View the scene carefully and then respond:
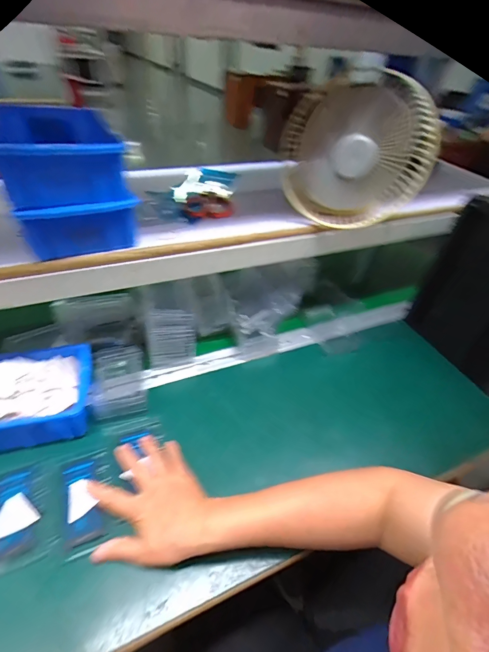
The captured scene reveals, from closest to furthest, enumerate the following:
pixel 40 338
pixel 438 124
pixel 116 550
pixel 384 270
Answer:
pixel 116 550
pixel 438 124
pixel 40 338
pixel 384 270

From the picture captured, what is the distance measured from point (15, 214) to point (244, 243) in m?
0.289

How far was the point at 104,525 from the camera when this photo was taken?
39.4 centimetres

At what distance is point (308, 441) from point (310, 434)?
14mm

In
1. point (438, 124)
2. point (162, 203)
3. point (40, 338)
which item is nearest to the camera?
point (438, 124)

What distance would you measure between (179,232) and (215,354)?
0.232 metres

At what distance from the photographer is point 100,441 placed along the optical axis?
0.466 metres

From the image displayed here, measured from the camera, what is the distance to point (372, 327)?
70.4 cm

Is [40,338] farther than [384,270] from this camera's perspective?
No

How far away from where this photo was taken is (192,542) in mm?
357

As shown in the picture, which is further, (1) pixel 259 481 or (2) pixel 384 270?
(2) pixel 384 270

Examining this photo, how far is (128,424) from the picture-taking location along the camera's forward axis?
19.31 inches

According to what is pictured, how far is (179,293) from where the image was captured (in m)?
0.580

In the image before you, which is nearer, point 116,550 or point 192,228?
point 116,550

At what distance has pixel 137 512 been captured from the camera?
0.385m

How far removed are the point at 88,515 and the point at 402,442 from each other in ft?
1.542

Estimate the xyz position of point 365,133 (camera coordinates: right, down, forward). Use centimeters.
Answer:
(16.2, -25.8, 44.6)

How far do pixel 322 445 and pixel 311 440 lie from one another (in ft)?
0.065

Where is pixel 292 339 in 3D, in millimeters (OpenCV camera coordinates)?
(95, 28, 662)

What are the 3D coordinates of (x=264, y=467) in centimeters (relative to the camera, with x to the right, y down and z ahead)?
(2.8, 20.2, 47.5)

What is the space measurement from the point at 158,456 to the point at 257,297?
0.333 meters

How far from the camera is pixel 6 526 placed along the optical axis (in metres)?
0.383

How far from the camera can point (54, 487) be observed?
1.372 feet
